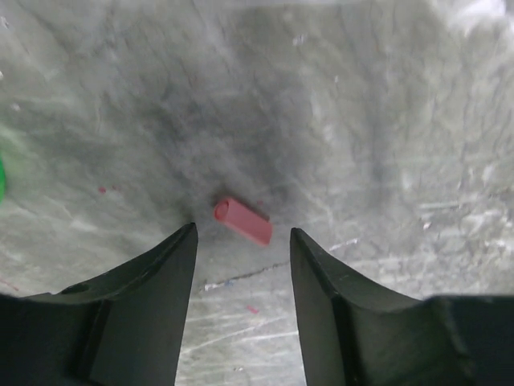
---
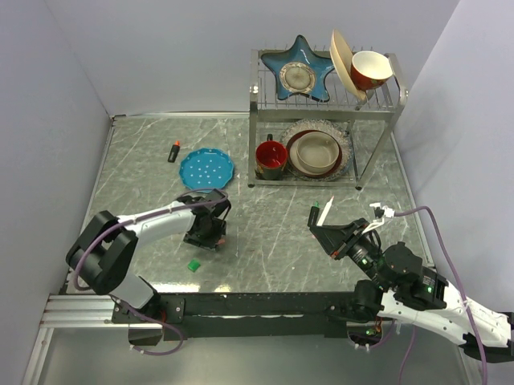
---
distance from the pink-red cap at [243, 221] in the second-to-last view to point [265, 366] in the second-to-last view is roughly 259 millimeters
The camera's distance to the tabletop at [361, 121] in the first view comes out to 124 millimeters.
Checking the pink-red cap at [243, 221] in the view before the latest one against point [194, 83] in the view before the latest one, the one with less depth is point [194, 83] in the view before the latest one.
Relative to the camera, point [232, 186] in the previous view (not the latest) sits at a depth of 137 millimeters.
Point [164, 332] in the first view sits 97 millimeters from the camera.
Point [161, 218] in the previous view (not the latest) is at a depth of 144 millimeters.
